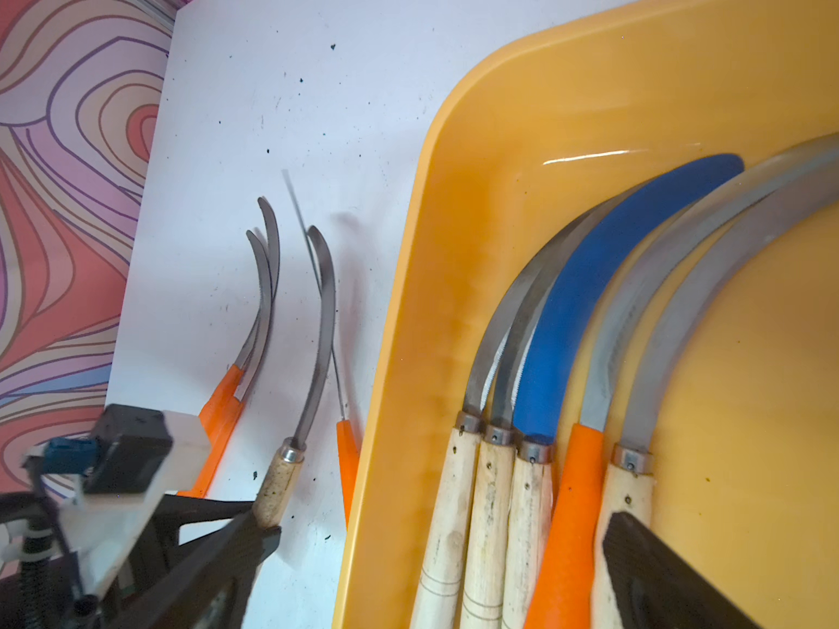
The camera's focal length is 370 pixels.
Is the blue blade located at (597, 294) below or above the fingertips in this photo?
above
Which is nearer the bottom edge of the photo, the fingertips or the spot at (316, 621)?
the spot at (316, 621)
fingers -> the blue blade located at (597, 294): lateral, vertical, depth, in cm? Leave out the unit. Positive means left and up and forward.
(-8.5, +1.5, +12.1)
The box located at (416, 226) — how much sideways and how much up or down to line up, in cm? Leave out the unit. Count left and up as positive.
(+1.2, +4.7)
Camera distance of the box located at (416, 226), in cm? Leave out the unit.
18.9
